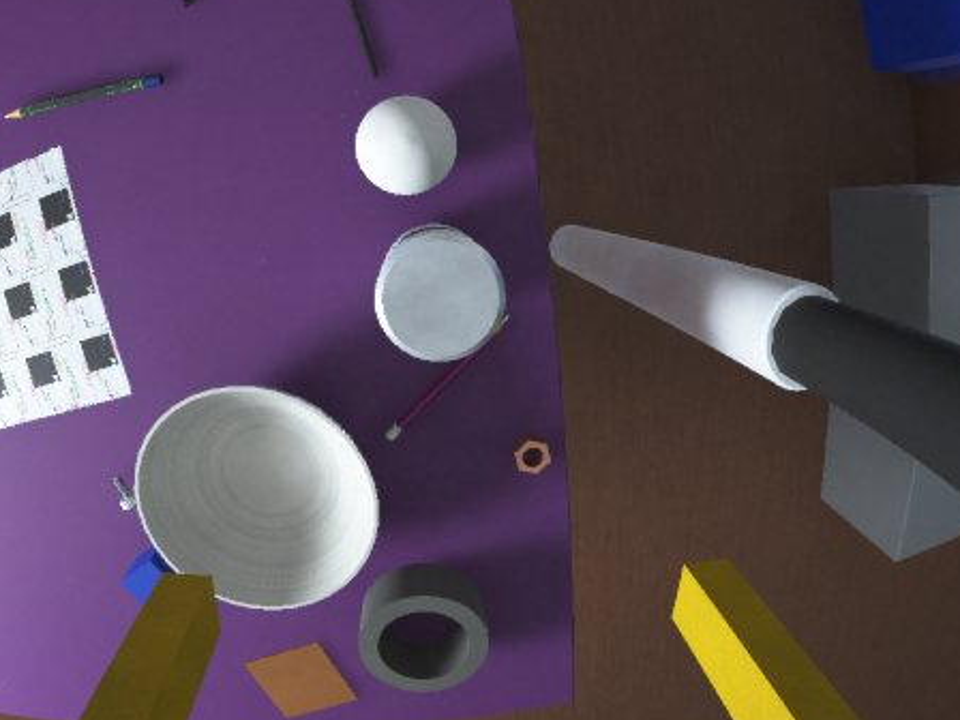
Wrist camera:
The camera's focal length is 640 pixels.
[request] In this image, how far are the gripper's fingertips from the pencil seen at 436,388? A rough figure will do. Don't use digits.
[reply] fourteen inches
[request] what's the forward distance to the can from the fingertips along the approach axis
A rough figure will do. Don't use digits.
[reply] ten inches
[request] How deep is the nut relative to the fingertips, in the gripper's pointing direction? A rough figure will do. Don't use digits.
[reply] fourteen inches
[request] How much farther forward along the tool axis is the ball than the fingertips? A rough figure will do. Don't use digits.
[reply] twelve inches
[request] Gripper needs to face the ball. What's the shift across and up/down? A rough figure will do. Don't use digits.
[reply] left zero inches, then up four inches
